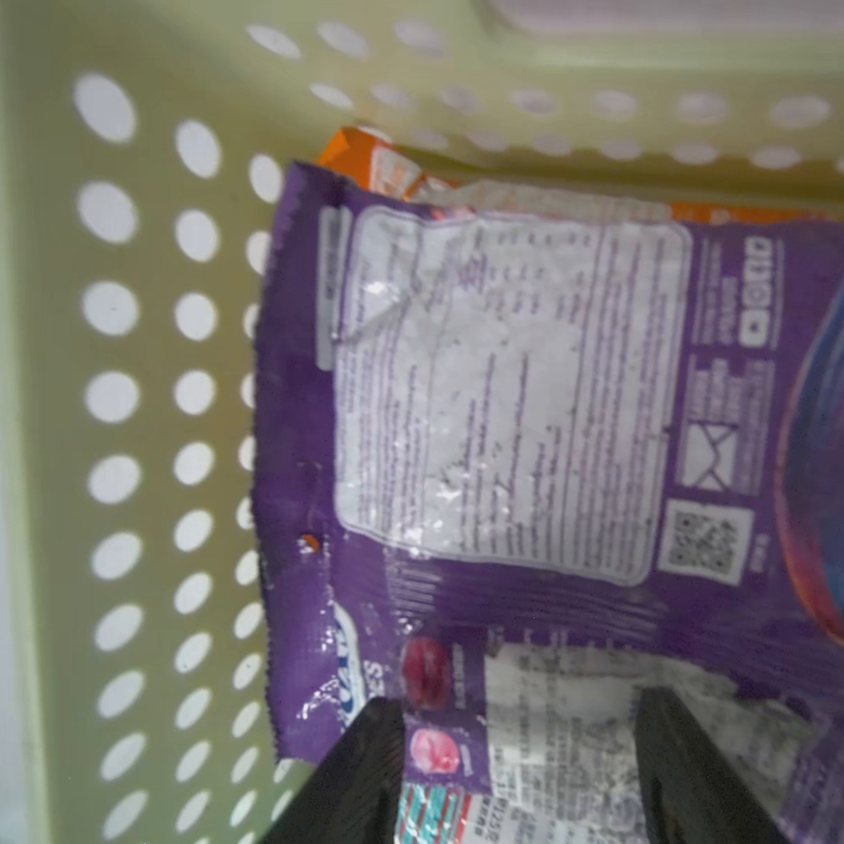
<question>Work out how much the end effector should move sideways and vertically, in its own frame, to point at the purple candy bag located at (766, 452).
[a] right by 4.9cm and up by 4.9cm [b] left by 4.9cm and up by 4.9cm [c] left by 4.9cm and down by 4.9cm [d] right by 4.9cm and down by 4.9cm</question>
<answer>a</answer>
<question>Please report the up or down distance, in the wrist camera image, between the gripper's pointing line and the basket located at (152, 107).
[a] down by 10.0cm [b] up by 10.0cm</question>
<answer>b</answer>
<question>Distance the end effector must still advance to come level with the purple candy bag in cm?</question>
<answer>1.2cm.</answer>
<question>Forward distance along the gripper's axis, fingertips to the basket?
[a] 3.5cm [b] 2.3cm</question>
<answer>a</answer>
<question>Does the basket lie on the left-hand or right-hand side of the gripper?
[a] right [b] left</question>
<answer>b</answer>
